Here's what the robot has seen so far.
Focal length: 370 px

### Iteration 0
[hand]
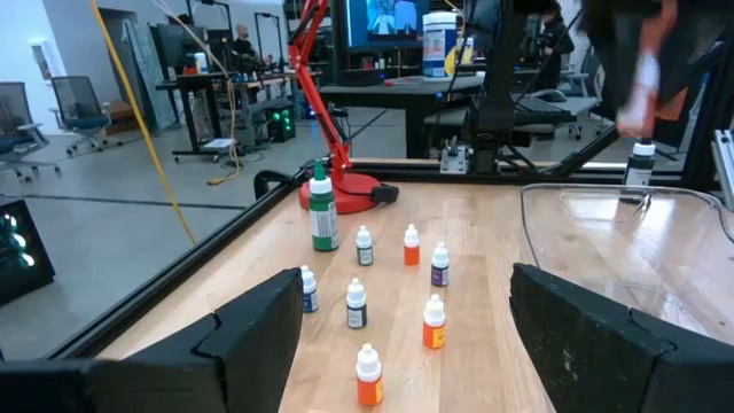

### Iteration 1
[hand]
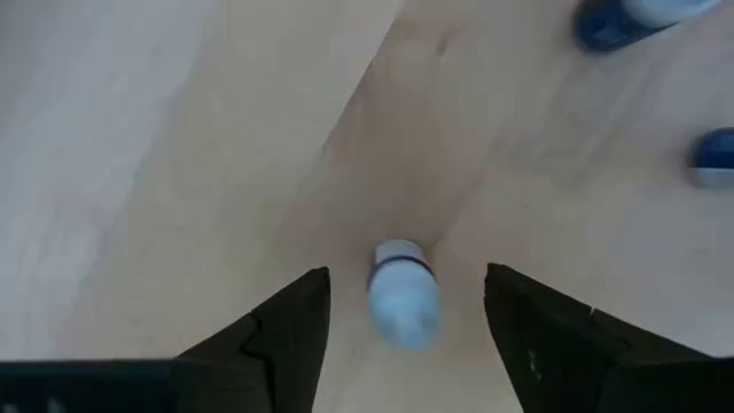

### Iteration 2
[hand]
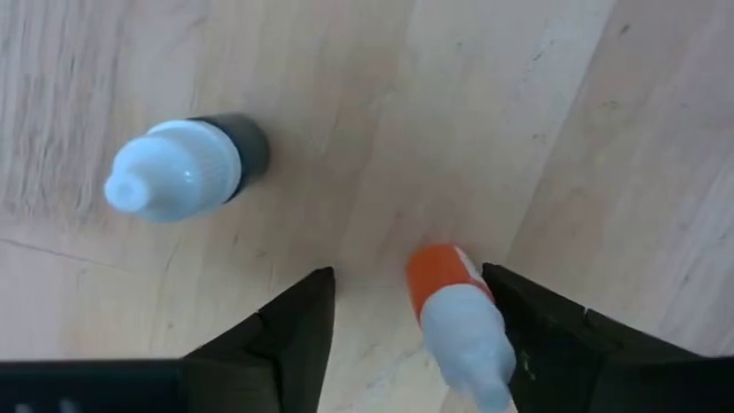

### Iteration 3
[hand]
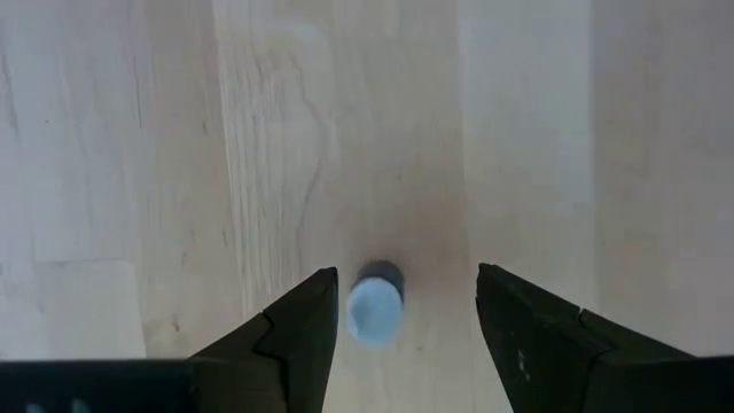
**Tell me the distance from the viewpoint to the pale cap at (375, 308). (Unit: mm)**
111 mm

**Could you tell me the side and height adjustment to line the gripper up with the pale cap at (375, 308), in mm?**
left by 8 mm and down by 10 mm

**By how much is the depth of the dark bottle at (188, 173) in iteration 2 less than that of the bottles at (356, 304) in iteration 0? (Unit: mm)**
278 mm

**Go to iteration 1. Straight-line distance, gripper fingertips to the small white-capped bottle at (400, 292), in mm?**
24 mm

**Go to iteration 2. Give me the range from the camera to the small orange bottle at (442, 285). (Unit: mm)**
80 mm

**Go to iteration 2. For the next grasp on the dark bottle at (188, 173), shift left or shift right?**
left

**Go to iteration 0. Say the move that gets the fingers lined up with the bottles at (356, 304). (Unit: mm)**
left by 22 mm and down by 141 mm

